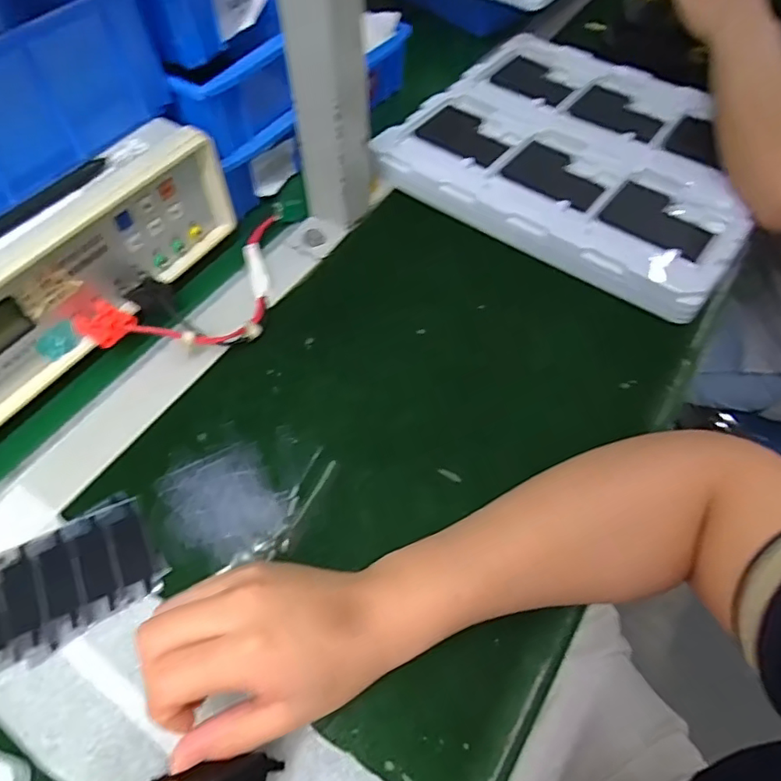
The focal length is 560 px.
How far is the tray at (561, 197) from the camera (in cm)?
53.5
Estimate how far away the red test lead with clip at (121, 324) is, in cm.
42.7
